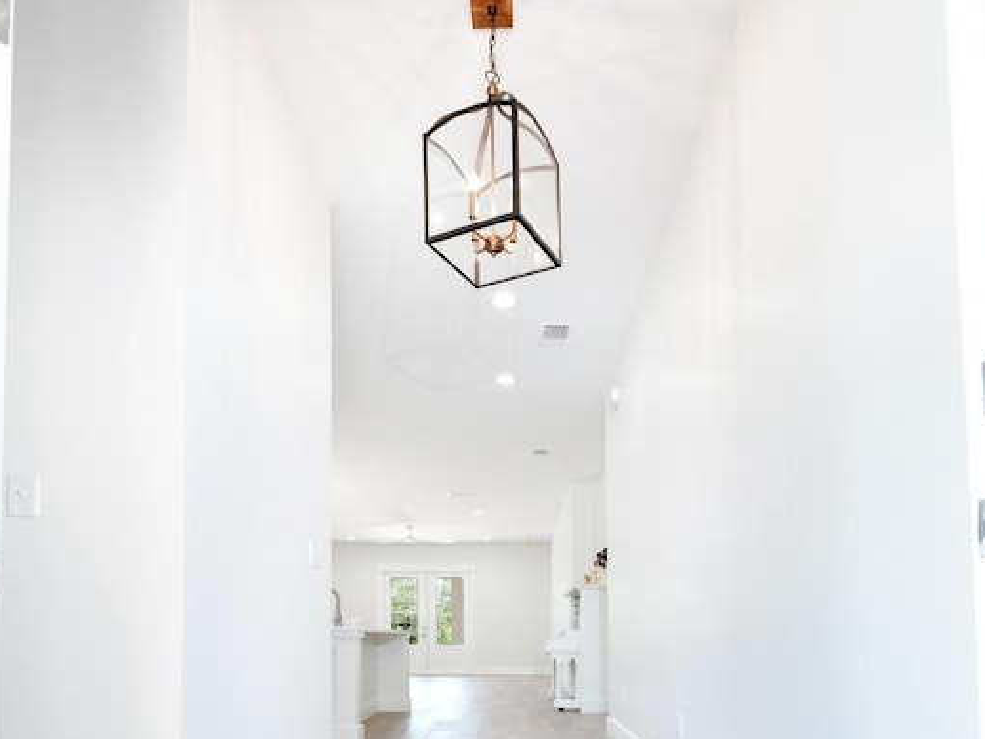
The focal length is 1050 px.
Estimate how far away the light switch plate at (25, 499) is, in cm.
267.0
